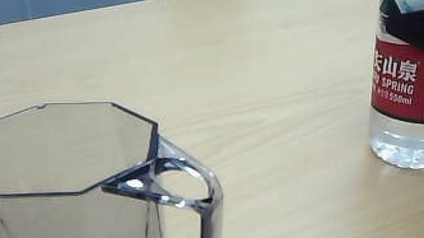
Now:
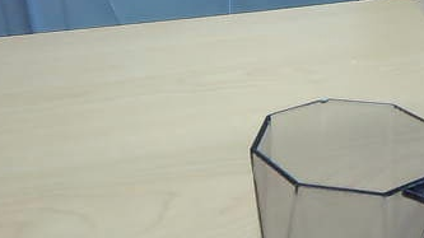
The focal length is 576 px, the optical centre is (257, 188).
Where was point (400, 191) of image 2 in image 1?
[98, 187]
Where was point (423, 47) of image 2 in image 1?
[200, 42]
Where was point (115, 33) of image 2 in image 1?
out of view
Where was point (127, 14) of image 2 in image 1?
out of view
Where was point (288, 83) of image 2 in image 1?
[62, 90]
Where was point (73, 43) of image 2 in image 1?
out of view
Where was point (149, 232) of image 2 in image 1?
out of view
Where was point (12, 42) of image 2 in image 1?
out of view
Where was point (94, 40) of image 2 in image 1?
out of view
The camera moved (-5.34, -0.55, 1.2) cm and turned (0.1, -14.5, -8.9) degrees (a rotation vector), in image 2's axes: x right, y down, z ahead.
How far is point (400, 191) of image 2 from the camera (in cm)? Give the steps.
In image 1: (98, 187)
Lens distortion: small
Without the rotation = (98, 187) rotated by (-0.1, 14.5, 8.9) degrees = (249, 175)
Parallax in x = 249 − 400 = -151 px
Pixels from centre = 249 − 257 = -8 px
Depth = (focal length × move right − pixels from centre × move ahead) / parallax = (576 × (-5.34) − (-8) × 1.2) / (-151) = (-3075.84 − (-9.6)) / (-151) = -3066.24 / (-151) = 20.3 cm
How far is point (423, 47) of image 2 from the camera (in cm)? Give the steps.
In image 1: (200, 42)
Lens distortion: small
Without the rotation = (200, 42) rotated by (-0.1, 14.5, 8.9) degrees = (370, 46)
Parallax in x = 370 − 423 = -53 px
Pixels from centre = 370 − 257 = 113 px
Depth = (focal length × move right − pixels from centre × move ahead) / parallax = (576 × (-5.34) − 113 × 1.2) / (-53) = (-3075.84 − 135.6) / (-53) = -3211.44 / (-53) = 60.6 cm
